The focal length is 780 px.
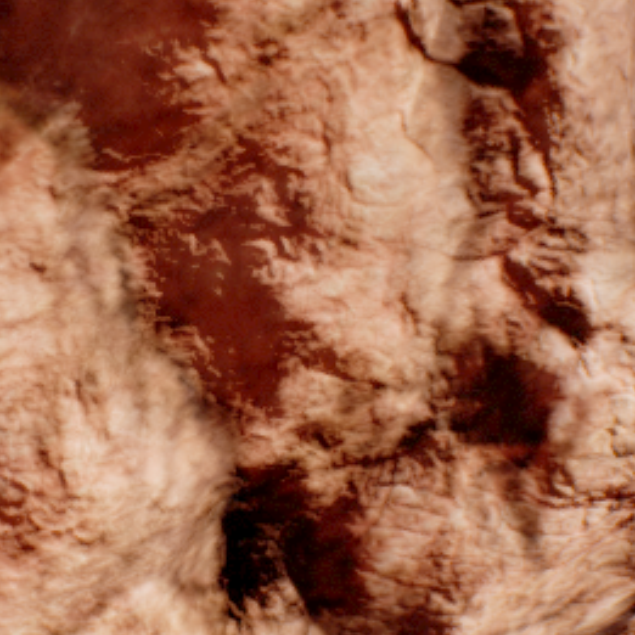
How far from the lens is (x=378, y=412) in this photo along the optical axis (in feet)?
6.48

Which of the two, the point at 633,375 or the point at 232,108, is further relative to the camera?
the point at 633,375

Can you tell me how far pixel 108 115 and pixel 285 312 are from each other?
0.60 meters

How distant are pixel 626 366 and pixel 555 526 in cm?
47

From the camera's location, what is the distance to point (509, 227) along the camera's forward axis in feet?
6.28

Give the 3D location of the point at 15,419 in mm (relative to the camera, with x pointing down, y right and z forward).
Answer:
(230, -676, 1642)

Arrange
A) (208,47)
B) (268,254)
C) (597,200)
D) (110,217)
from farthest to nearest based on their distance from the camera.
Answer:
(597,200) > (268,254) > (110,217) > (208,47)

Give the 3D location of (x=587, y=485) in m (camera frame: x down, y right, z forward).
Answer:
(0.43, 0.66, 2.19)

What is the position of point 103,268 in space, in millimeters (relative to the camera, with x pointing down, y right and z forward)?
(-106, -471, 1639)

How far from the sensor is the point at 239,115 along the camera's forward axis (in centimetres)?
159

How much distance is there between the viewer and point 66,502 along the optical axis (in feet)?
5.57

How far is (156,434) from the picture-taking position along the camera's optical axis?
1.79m

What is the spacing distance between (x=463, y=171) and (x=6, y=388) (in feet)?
3.66

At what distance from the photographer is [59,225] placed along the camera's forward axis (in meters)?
1.58

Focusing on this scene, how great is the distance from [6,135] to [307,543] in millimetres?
1315

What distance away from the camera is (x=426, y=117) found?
1732 millimetres

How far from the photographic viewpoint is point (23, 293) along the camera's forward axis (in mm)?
1588

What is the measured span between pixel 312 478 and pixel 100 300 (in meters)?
0.72

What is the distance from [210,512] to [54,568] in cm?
41

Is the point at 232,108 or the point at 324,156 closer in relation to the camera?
the point at 232,108

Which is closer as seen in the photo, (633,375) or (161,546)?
(161,546)

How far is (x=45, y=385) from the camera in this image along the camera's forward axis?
165 centimetres

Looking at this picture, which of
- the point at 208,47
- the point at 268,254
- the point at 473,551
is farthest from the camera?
the point at 473,551
